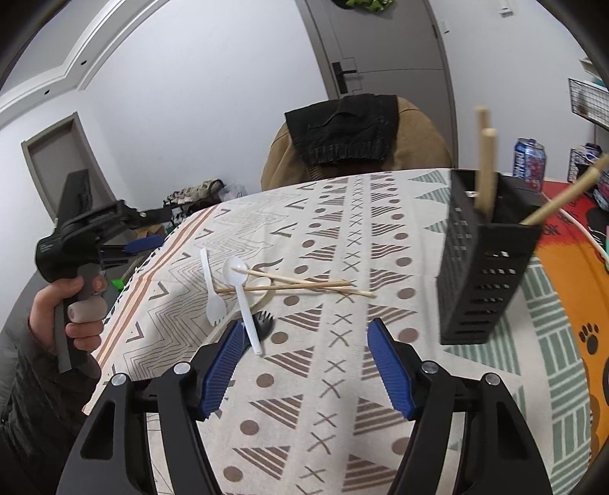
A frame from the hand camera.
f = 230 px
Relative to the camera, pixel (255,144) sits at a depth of 160 centimeters.
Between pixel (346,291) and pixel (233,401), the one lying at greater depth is pixel (346,291).
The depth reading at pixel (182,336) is 25 centimeters.
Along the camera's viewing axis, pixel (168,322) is 28 centimeters out.
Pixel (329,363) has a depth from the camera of 19 centimeters.
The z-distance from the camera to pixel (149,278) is 37 centimeters.
